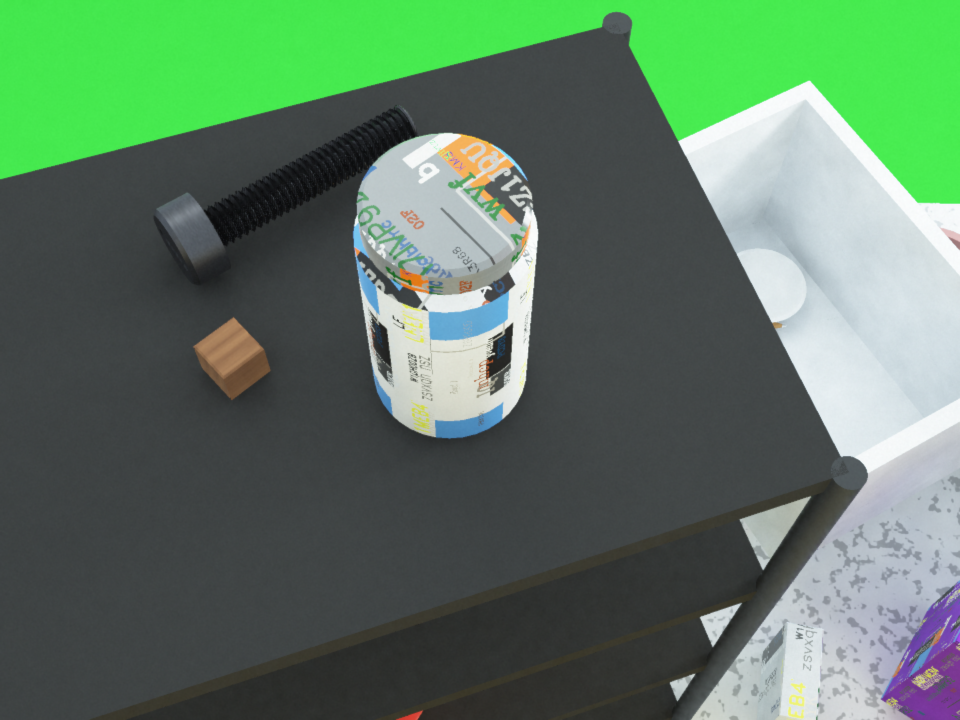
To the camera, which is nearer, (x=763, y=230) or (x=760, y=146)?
(x=760, y=146)

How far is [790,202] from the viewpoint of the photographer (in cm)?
108.6

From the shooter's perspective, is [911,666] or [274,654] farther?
[911,666]

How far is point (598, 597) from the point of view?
0.642 metres

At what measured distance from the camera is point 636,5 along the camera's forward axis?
2.371 meters

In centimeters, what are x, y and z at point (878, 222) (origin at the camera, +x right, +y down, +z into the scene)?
(31.7, -10.9, 97.9)

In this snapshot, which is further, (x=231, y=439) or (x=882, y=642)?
(x=882, y=642)

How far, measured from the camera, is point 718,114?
7.369 feet

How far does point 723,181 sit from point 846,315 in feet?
0.552

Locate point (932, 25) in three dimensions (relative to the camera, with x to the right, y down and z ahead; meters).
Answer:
(0.865, -0.640, 2.352)

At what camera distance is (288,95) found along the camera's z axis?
226.1cm

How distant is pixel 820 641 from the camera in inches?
34.38

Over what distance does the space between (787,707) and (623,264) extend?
1.423ft

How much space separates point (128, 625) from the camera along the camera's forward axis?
47.9 cm

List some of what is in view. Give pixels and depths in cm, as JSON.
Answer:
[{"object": "bolt", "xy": [272, 195], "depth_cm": 54.5}, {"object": "jar", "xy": [447, 281], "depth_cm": 40.7}]

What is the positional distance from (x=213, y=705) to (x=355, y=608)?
174 millimetres

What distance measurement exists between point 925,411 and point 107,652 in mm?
771

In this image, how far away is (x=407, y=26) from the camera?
92.20 inches
